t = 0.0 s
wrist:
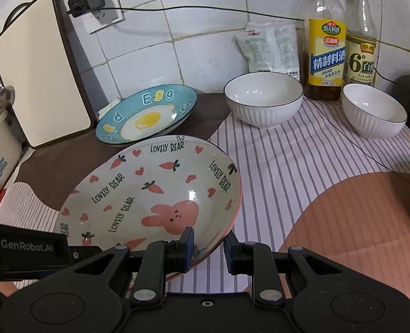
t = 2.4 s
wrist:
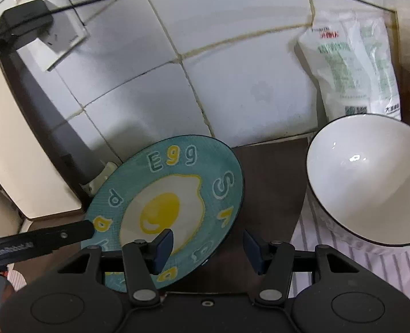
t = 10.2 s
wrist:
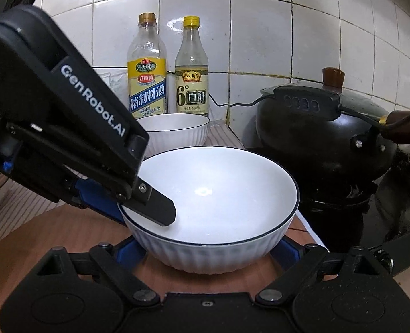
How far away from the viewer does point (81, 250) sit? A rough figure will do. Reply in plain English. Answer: Depth: 6in.
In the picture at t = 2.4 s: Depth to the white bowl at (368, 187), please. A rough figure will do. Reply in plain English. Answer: It's 6in away.
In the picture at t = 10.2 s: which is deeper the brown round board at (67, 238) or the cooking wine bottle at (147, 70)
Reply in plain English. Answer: The cooking wine bottle lies farther out.
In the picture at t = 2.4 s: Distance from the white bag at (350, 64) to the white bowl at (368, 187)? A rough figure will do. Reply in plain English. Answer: Straight line: 5in.
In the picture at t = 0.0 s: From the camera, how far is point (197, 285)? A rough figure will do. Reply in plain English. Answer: Estimated at 7in.
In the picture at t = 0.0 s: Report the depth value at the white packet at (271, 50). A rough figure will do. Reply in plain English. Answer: It's 13in away.
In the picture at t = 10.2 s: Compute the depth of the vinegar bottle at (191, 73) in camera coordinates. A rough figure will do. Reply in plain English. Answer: Close to 15in.
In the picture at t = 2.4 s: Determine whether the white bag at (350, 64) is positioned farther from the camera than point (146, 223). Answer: No
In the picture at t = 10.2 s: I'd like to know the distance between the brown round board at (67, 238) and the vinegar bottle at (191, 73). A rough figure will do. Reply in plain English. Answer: roughly 13in
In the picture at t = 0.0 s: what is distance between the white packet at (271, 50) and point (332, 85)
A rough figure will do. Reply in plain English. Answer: Roughly 5in in a straight line.
